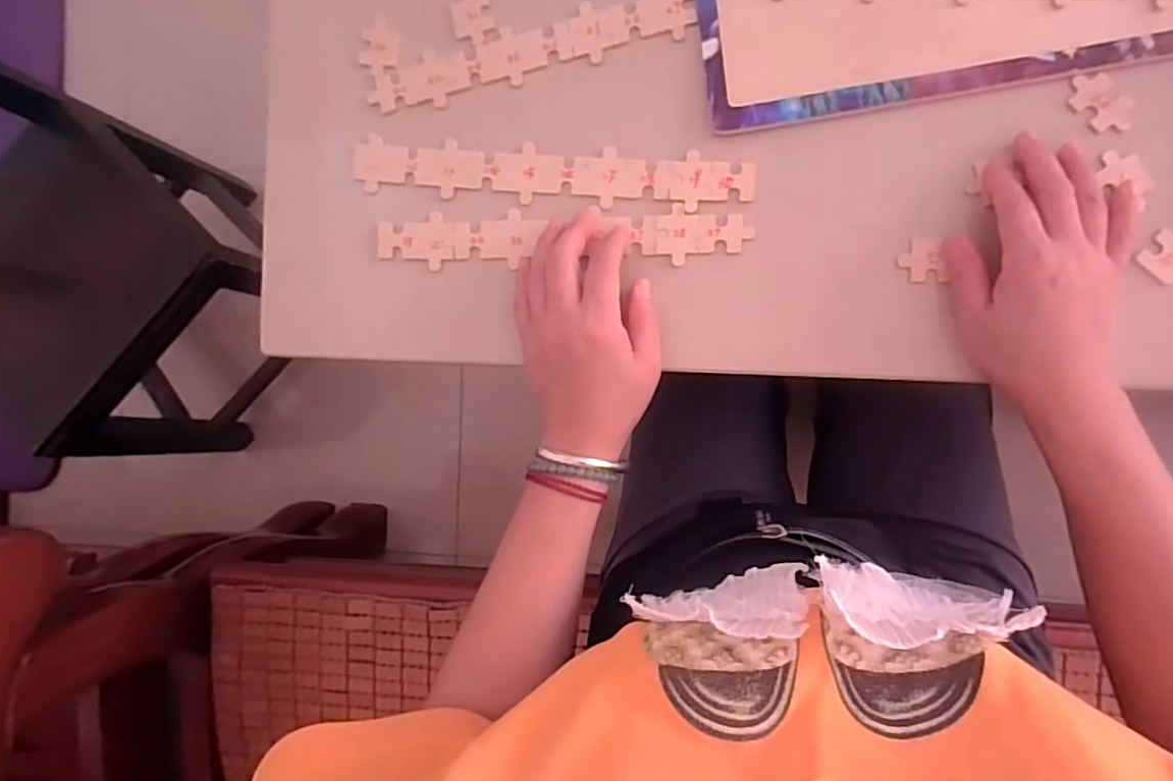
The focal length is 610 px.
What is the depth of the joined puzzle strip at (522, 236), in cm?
39.8
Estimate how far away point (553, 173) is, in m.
0.395
